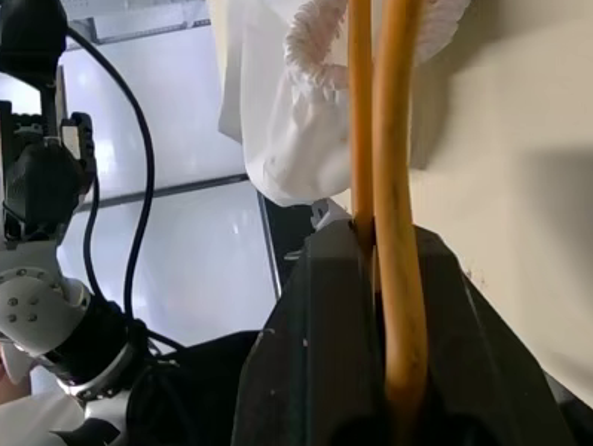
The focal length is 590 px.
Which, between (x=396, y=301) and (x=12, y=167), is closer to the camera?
(x=396, y=301)

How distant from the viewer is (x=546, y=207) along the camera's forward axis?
0.389ft

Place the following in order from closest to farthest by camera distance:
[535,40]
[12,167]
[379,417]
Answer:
[379,417], [535,40], [12,167]

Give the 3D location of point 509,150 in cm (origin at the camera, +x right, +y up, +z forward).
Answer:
(4.7, 1.6, 12.7)

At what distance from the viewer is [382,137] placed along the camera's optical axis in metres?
0.064

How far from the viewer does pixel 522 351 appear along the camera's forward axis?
0.065 m

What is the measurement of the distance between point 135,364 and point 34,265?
98mm

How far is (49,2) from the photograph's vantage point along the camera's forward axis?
11.00 inches

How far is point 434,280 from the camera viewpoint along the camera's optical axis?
0.236 ft

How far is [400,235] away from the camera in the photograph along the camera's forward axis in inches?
2.58

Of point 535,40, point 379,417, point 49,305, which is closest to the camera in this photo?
point 379,417

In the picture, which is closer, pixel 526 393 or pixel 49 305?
pixel 526 393

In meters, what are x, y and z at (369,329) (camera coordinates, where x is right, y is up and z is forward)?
(0.008, -0.012, 0.067)

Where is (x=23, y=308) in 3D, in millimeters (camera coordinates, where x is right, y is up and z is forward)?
(-171, -53, 373)

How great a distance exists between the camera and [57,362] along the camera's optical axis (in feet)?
1.321

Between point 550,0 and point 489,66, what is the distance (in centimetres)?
2.4

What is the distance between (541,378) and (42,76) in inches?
12.05

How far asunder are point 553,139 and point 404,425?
72mm

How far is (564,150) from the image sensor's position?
0.359 feet

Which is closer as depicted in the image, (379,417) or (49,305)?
(379,417)

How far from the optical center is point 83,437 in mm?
381

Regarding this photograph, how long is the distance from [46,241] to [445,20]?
31.8 centimetres

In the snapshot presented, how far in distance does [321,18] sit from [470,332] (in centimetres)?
8.0
